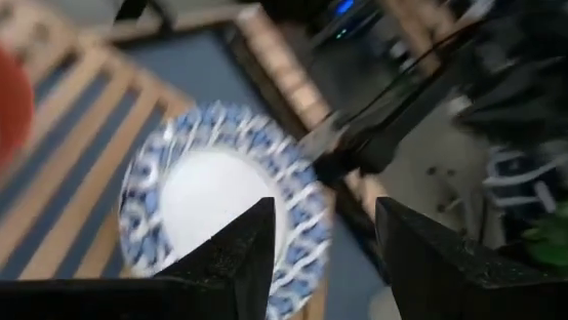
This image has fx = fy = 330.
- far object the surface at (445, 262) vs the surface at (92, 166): the surface at (92, 166)
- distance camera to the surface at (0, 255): 20.3 centimeters
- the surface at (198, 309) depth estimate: 4.3 centimeters
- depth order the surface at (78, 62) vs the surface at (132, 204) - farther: the surface at (78, 62)
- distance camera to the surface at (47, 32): 26.8 centimeters
